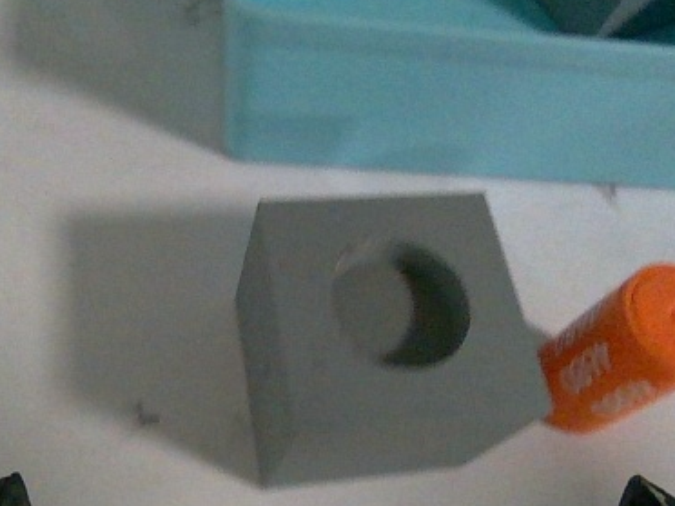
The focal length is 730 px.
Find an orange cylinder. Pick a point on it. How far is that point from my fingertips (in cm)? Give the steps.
Where the fingertips would meet: pixel (306, 484), depth ≈ 10.2 cm
Orange cylinder: pixel (665, 330), depth ≈ 25.8 cm
Ahead = object depth − fingertip depth = 25.8 − 10.2 = 15.6 cm
Right of the fingertips ≈ 14.3 cm
Down from the fingertips ≈ -2.2 cm
Distance = √(ahead² + right² + down²) = √(15.6² + 14.3² + (-2.2)²) = 21.3 cm
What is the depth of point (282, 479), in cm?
28.2
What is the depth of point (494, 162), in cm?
36.0
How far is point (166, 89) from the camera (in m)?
0.379
